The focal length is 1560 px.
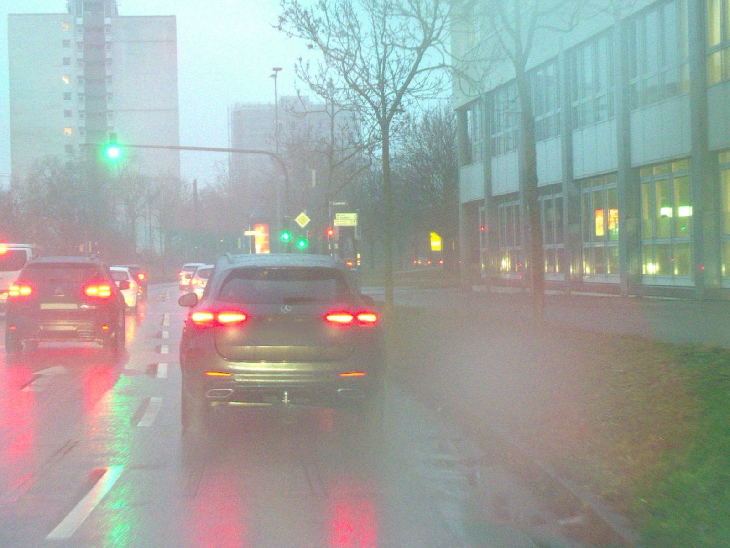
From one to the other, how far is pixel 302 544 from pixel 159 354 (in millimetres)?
2005

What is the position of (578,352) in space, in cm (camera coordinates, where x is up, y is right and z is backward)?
(-91, 250, -1825)

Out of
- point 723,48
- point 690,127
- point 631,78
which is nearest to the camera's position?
point 723,48

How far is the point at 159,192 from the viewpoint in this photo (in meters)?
13.1

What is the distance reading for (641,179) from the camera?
122ft

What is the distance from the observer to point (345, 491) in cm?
1326

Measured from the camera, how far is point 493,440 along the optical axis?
43.9 feet

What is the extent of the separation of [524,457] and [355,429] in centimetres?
198

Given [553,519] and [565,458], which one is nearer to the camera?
[553,519]

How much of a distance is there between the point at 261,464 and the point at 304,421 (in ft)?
1.68

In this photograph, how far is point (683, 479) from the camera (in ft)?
30.4

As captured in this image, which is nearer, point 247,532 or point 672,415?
point 672,415

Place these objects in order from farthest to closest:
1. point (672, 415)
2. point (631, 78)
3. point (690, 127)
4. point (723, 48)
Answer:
point (631, 78)
point (690, 127)
point (723, 48)
point (672, 415)

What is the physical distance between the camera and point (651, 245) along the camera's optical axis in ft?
121

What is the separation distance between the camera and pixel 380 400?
13.4 meters

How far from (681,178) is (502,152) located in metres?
18.8

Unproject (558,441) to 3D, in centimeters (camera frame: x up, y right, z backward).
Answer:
(-127, 148, -1195)

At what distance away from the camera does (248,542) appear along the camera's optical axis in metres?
13.1

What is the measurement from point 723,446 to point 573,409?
326 centimetres

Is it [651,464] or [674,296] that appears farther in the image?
[674,296]

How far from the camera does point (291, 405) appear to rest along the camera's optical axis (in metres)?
13.3

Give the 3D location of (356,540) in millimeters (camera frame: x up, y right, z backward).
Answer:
(-2232, -75, -13226)

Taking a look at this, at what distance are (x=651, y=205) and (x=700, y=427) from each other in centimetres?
2620
